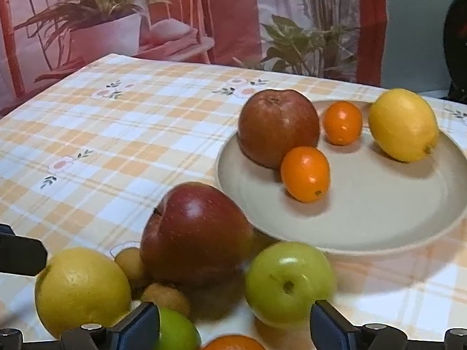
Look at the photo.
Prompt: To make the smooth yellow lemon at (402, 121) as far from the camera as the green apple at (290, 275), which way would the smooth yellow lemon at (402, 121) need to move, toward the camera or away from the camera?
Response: Toward the camera.

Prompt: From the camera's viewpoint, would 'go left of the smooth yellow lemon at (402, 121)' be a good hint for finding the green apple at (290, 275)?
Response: Yes.

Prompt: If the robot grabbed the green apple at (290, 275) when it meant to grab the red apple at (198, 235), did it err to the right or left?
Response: Right.

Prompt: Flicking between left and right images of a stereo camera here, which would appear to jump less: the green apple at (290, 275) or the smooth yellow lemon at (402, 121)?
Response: The smooth yellow lemon.

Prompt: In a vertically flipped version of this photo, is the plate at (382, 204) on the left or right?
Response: Right.

